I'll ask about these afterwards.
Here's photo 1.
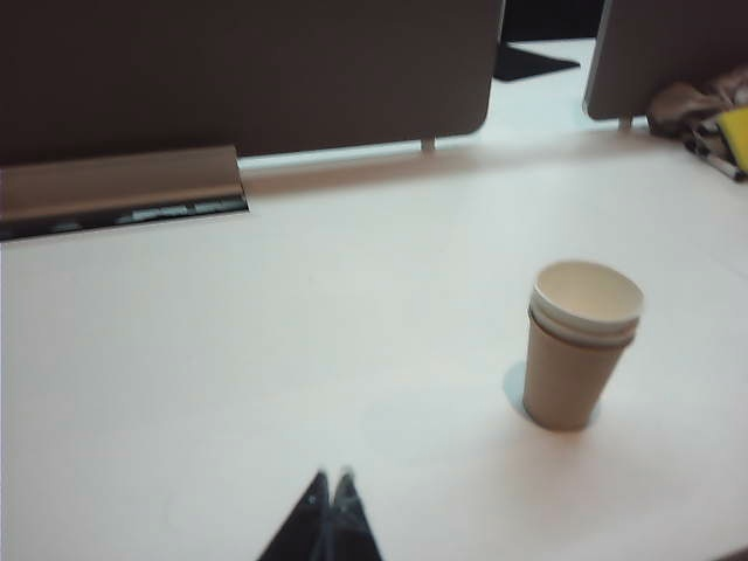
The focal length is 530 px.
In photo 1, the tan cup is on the right.
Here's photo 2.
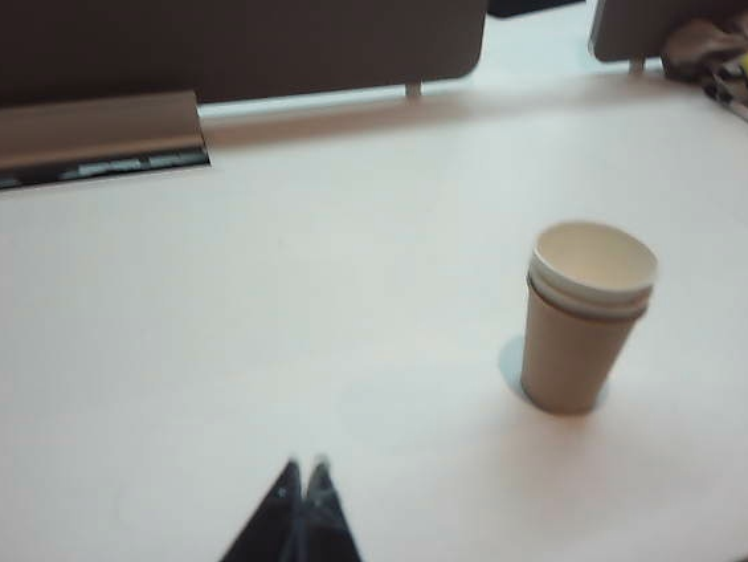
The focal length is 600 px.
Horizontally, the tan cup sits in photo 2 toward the right.
